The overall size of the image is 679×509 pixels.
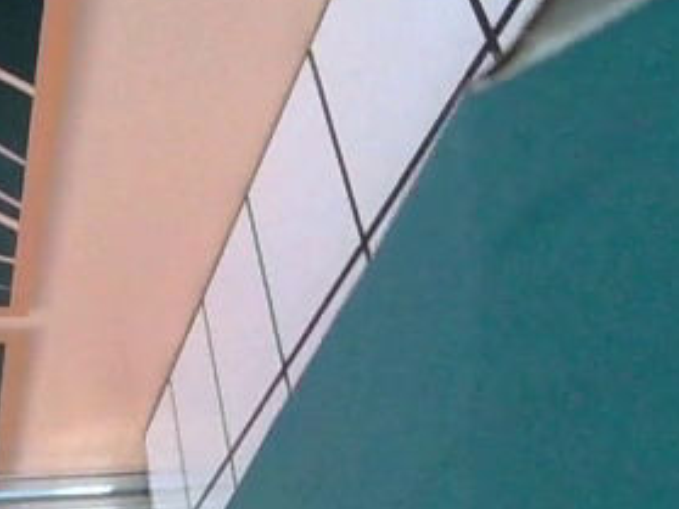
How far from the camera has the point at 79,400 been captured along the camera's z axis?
0.65 meters

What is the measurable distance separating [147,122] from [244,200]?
0.08 m

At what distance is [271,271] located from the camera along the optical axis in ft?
1.50

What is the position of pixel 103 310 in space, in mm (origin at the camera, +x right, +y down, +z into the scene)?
(-139, 33, 555)

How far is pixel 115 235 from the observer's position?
0.49 meters

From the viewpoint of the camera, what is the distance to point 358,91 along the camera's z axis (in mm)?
367

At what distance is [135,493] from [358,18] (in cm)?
52.6

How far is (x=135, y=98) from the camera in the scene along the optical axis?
0.41 meters

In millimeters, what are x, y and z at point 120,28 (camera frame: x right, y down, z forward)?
(-87, -90, 379)

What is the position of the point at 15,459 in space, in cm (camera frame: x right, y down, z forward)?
(-24.8, 15.7, 70.5)

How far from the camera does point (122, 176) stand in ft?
1.50

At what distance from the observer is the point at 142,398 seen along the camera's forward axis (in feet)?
2.18

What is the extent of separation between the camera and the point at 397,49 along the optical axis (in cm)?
33.9

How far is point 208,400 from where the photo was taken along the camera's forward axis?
554mm
